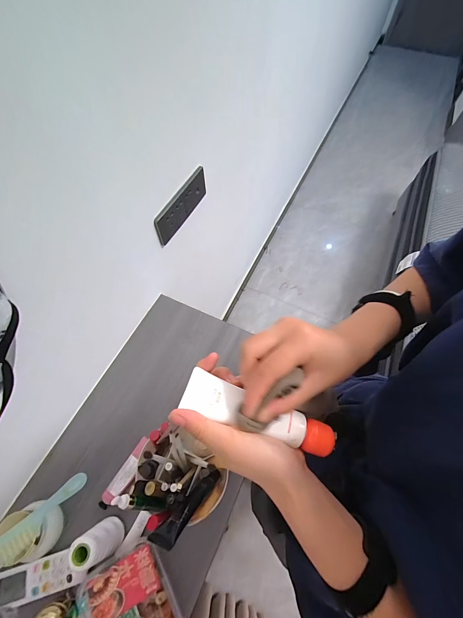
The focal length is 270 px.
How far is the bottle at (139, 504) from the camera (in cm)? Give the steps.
Opposite edges: (112, 501), (168, 505)
Actual size ≈ 7.8 cm
Size in the image = √((168 − 112)² + (505 − 501)²) = 56 px
Depth = focal length × actual size / size in the image = 270 × 7.8 / 56 = 37.6 cm
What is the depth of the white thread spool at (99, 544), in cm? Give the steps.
Opposite edges: (69, 564), (124, 525)
Actual size ≈ 10.1 cm
Size in the image = √((124 − 69)² + (564 − 525)²) = 67 px
Depth = focal length × actual size / size in the image = 270 × 10.1 / 67 = 40.7 cm
